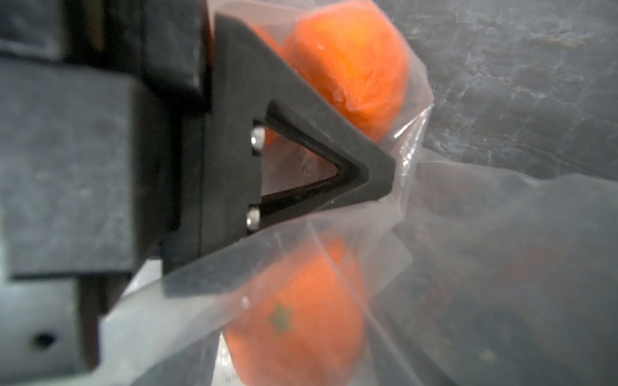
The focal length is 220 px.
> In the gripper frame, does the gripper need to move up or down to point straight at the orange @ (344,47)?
up
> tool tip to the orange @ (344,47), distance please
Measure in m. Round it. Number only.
0.11
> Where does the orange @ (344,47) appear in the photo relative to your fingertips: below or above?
above
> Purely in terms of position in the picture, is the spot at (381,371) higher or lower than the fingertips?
lower
